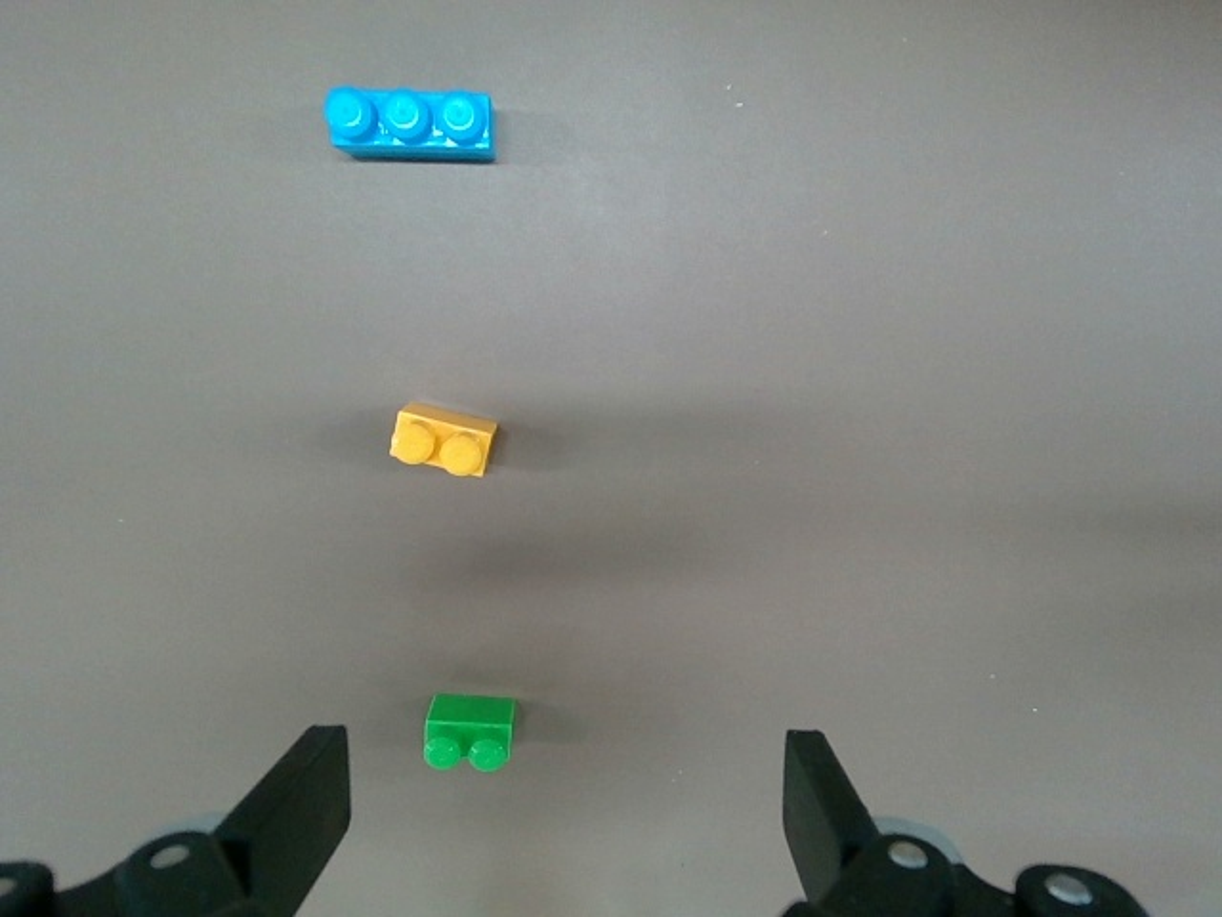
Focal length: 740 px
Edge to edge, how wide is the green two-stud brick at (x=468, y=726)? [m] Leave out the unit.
0.062
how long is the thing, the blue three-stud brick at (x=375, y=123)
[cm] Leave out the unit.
9.6
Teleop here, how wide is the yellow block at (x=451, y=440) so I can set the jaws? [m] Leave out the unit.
0.038
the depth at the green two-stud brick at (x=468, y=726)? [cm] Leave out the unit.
53.8
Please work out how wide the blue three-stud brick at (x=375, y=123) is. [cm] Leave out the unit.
4.3
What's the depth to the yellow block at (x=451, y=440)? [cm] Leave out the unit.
47.5
